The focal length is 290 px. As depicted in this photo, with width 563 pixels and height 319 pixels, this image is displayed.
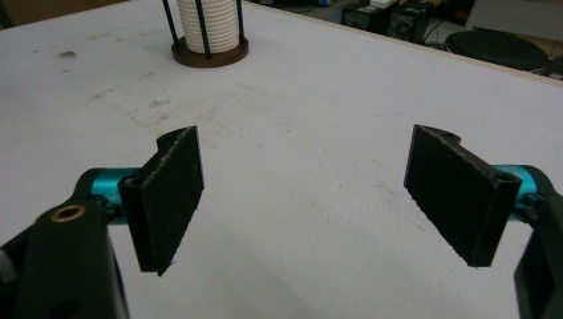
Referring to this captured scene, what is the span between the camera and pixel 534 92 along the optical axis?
1.090 feet

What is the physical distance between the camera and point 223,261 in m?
0.181

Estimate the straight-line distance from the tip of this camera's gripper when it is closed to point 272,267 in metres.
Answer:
0.088

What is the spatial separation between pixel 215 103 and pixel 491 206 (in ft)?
0.921

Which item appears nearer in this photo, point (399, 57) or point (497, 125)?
point (497, 125)

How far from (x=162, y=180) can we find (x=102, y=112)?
0.897ft

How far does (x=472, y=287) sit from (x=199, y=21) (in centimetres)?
36.0

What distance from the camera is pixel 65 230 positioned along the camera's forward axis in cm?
6.2

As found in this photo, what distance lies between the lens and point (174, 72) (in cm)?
36.5

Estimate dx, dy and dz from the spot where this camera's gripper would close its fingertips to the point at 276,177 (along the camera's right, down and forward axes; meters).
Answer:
(-0.012, 0.006, 0.120)

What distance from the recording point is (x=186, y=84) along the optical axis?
0.342 metres

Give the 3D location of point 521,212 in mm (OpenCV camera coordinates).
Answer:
(66, 14, 78)

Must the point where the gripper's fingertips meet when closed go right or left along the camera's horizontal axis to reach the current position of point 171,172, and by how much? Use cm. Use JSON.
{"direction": "left", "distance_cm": 4.2}

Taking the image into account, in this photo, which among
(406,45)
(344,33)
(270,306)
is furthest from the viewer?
(344,33)

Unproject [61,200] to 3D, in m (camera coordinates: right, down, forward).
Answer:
(-0.165, 0.030, 0.215)

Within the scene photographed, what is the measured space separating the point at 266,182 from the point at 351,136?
0.098 m

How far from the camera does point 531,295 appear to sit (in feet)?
0.212

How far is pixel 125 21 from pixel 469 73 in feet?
1.796

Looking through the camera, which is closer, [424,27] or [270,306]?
[270,306]

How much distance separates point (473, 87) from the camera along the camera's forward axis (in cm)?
34.0

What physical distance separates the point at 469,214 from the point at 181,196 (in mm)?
86

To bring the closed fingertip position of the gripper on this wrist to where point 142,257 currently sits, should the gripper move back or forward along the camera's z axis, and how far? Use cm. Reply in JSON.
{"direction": "back", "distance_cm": 3.7}

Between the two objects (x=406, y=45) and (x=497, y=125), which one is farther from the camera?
(x=406, y=45)

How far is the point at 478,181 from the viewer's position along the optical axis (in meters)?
0.076

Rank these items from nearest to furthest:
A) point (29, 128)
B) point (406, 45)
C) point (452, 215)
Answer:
point (452, 215), point (29, 128), point (406, 45)

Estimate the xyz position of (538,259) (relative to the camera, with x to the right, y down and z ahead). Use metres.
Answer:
(0.058, 0.022, 0.064)

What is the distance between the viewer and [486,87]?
34.0cm
